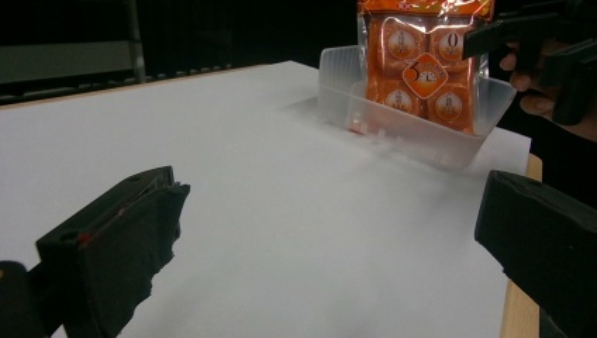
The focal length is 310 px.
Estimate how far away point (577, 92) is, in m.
0.219
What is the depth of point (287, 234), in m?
0.244
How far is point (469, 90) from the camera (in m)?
0.377
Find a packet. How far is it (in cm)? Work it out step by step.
Pixel: (420, 75)
Endpoints: (362, 66), (486, 66)
Apparent span = 486 - 362 = 124 px
Physical span ~ 15.7 cm
Depth = focal length * physical span / apparent span = 310 * 15.7 / 124 = 39.2 cm
